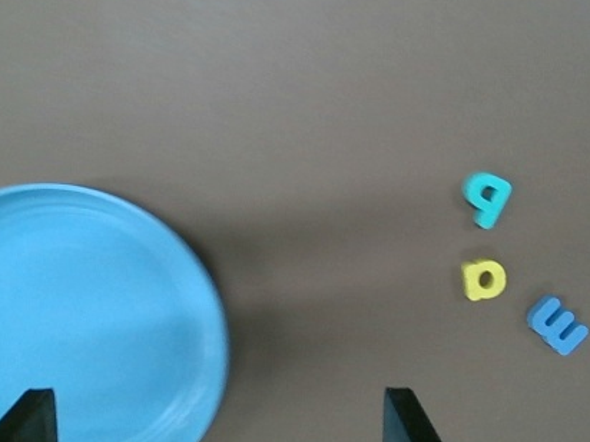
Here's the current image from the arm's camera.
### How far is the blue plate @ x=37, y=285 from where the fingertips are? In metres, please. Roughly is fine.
Roughly 0.21 metres.

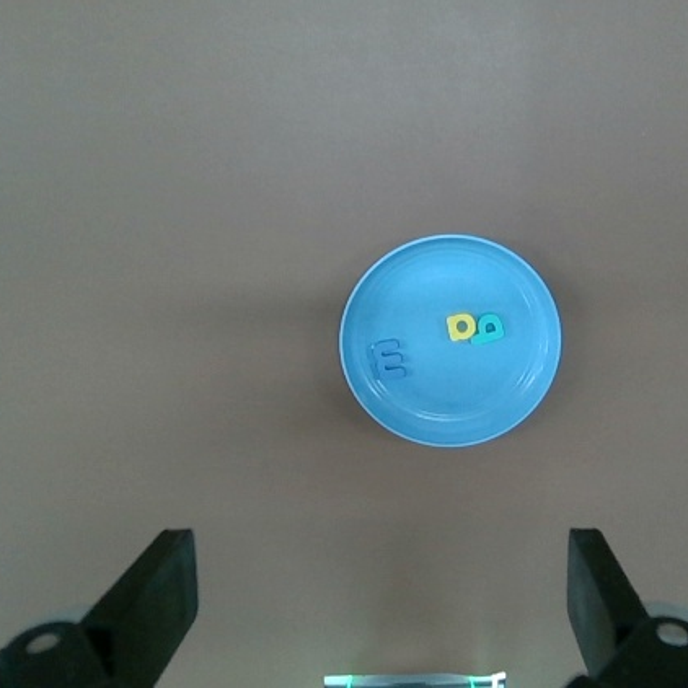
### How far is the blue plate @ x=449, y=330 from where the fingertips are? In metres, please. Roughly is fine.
Roughly 0.42 metres.

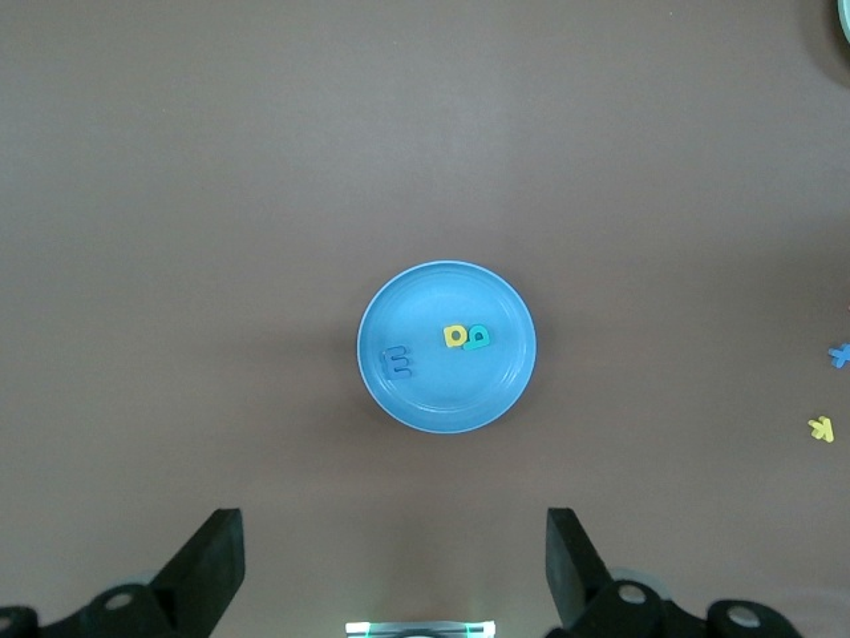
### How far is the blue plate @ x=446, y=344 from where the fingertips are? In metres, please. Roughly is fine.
Roughly 0.43 metres.

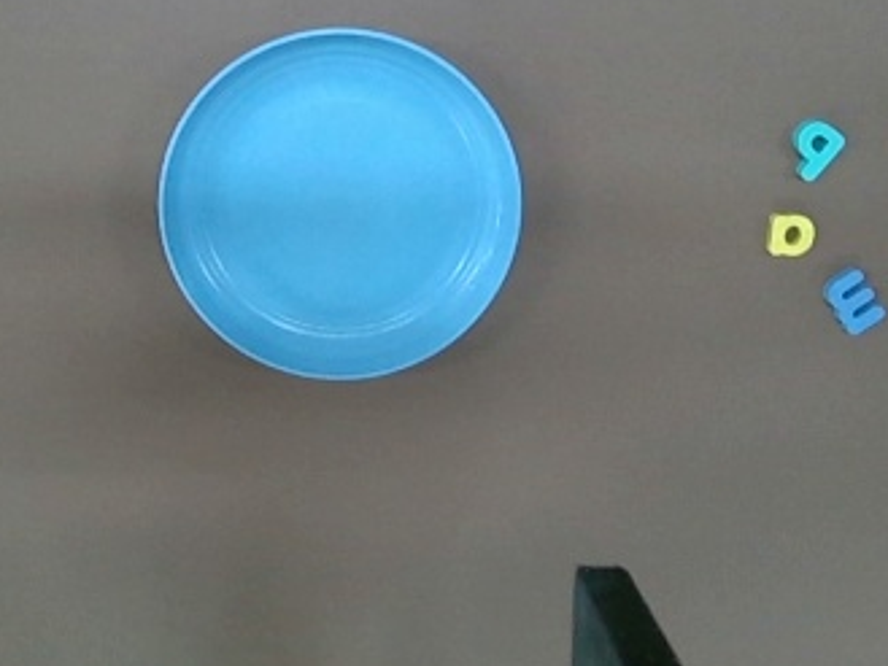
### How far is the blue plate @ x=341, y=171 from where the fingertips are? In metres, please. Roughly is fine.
Roughly 0.43 metres.

